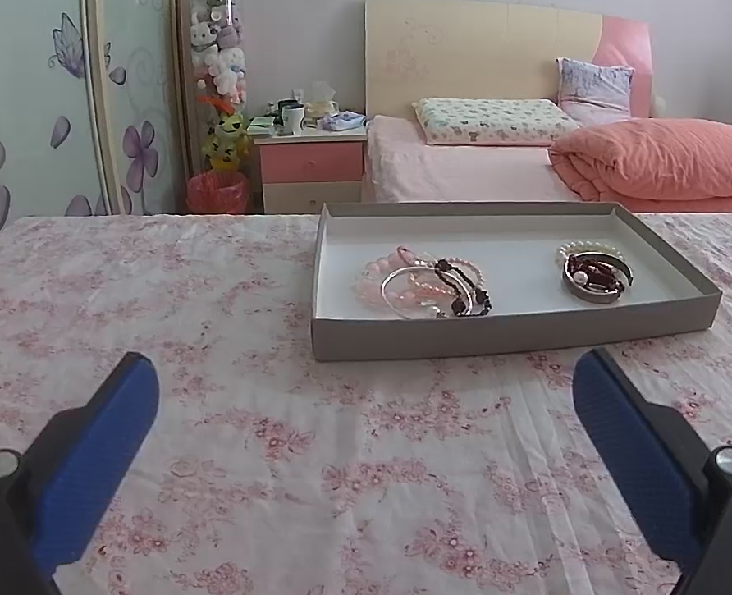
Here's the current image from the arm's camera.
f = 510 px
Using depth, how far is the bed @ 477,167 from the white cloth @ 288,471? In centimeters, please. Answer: 151.7 centimeters
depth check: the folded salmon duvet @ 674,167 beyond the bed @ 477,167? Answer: no
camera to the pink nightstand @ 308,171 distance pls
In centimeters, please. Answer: 203.3 centimeters
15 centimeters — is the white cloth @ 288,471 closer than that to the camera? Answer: no
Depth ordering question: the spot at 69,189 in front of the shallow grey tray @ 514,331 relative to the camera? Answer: no
